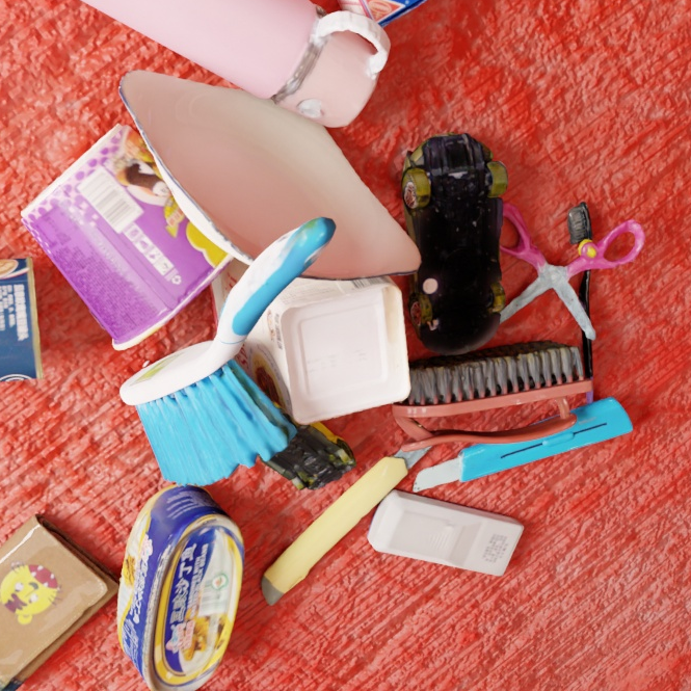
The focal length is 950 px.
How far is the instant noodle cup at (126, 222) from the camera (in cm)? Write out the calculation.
Edge pixels: (70, 166), (178, 312)
Actual size across the line of sight ~ 10.9 cm
Size in the image = sqrt((178 - 70)**2 + (312 - 166)**2) = 182 px
Depth = focal length * actual size / size in the image = 950 * 10.9 / 182 = 56.9 cm
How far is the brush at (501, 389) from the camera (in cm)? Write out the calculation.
Edge pixels: (392, 413), (592, 381)
Actual size across the line of sight ~ 14.9 cm
Size in the image = sqrt((592 - 392)**2 + (413 - 381)**2) = 203 px
Depth = focal length * actual size / size in the image = 950 * 14.9 / 203 = 69.7 cm
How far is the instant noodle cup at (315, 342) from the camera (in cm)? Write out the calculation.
Edge pixels: (240, 356), (407, 355)
Actual size across the line of sight ~ 10.7 cm
Size in the image = sqrt((407 - 240)**2 + (356 - 355)**2) = 167 px
Depth = focal length * actual size / size in the image = 950 * 10.7 / 167 = 60.9 cm
